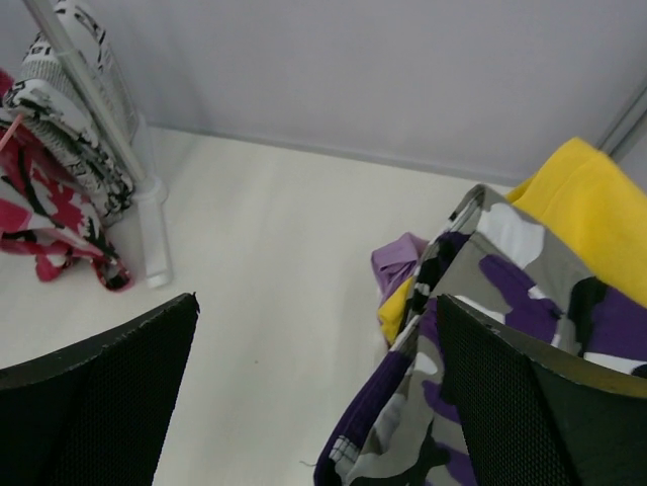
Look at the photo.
The fingertips would draw level with the cloth at (43, 95) after a forward move of 30.0 cm.
Aligning the TCP with the cloth at (43, 95) requires a shift to the left.
